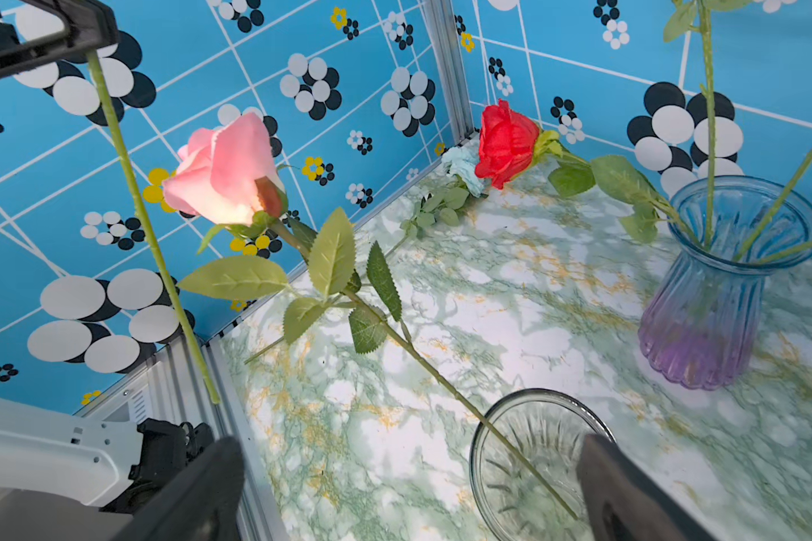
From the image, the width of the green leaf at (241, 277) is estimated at 2.6cm.
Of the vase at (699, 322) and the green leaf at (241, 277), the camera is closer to the green leaf.
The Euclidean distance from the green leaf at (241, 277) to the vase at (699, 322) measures 40.9cm.
